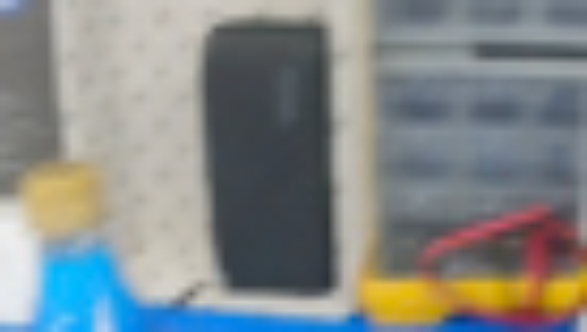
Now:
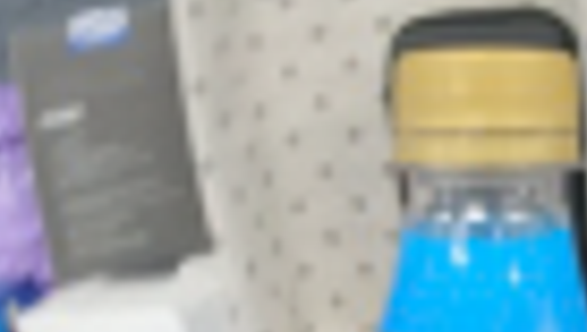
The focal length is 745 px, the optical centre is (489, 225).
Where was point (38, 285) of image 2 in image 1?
out of view
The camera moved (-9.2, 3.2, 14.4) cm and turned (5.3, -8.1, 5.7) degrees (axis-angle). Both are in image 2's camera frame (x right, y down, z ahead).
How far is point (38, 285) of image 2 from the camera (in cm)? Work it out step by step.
In image 1: out of view, so can't triangulate
Estimated depth ~ 51.2 cm
